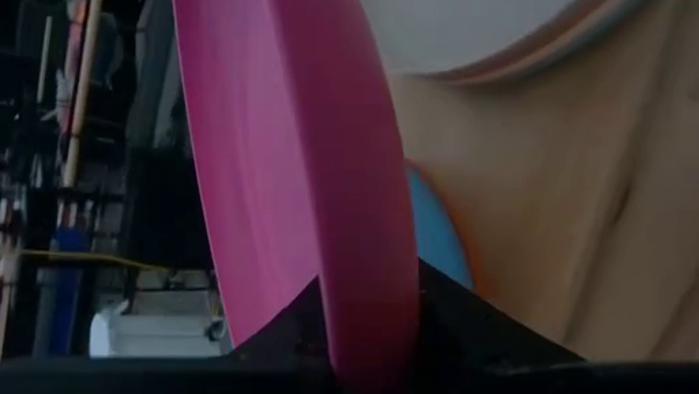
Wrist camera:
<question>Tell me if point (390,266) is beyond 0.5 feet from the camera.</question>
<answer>No.</answer>
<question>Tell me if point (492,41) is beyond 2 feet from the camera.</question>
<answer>No.</answer>
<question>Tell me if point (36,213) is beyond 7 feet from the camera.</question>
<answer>Yes.</answer>
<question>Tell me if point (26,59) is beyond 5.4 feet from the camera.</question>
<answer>Yes.</answer>
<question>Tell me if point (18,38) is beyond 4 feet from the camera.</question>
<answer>Yes.</answer>
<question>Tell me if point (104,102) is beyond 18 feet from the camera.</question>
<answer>No.</answer>
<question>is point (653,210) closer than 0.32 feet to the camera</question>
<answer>No.</answer>
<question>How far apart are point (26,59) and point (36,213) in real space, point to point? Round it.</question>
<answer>It's about 3 feet.</answer>
